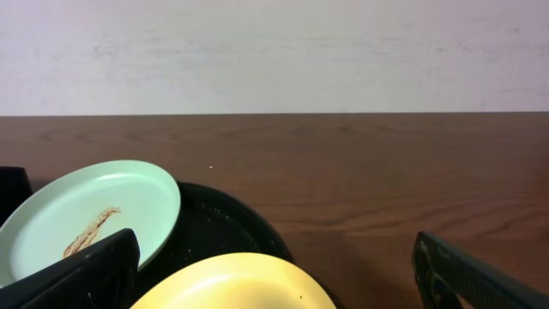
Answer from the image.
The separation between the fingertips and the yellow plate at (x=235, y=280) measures 0.175m.
